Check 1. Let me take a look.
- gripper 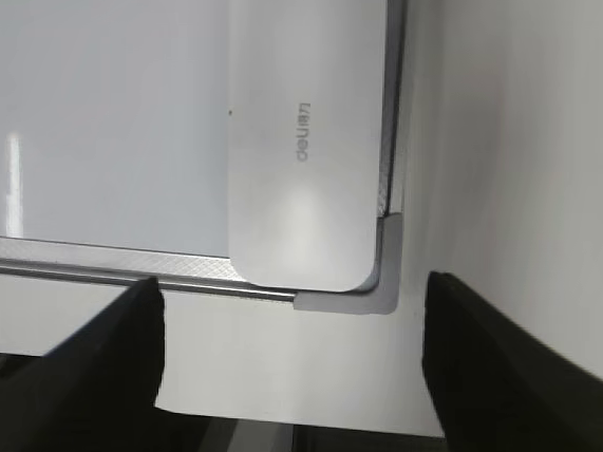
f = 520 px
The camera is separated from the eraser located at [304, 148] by 0.21 m.
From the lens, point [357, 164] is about 0.21 m away.
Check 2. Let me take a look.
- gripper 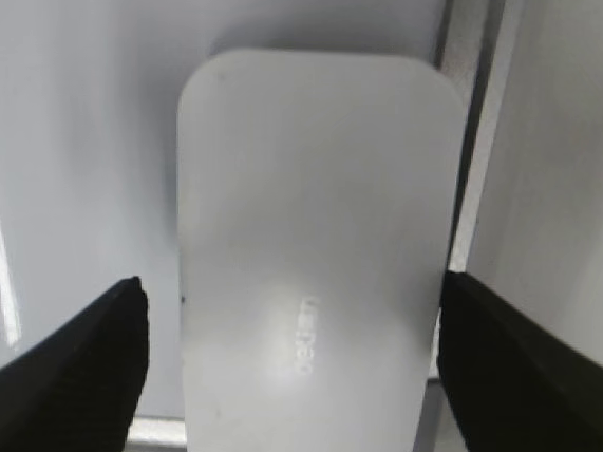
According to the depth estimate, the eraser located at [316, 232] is 0.12 m from the camera.
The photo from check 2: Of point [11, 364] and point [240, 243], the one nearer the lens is point [11, 364].
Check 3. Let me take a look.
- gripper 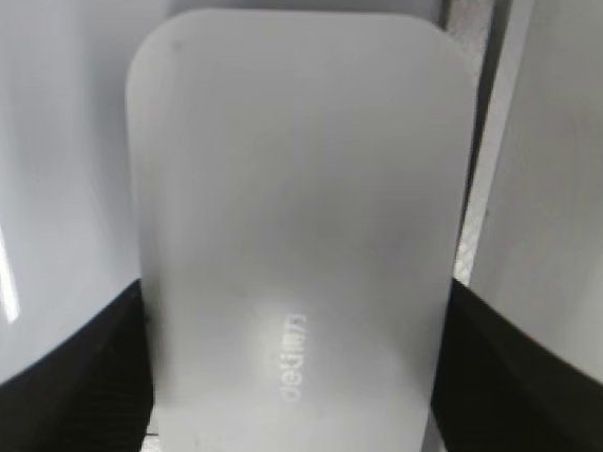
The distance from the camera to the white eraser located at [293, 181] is 0.09 m.
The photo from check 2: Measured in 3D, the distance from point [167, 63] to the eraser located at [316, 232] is 0.06 m.
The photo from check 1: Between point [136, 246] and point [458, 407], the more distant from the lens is point [136, 246].
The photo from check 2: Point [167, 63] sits 0.14 m from the camera.
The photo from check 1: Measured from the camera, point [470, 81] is 0.23 m away.
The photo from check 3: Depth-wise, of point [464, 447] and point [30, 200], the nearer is point [464, 447].
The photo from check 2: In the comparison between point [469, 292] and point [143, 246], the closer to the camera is point [469, 292].
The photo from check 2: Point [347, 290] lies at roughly 0.12 m from the camera.
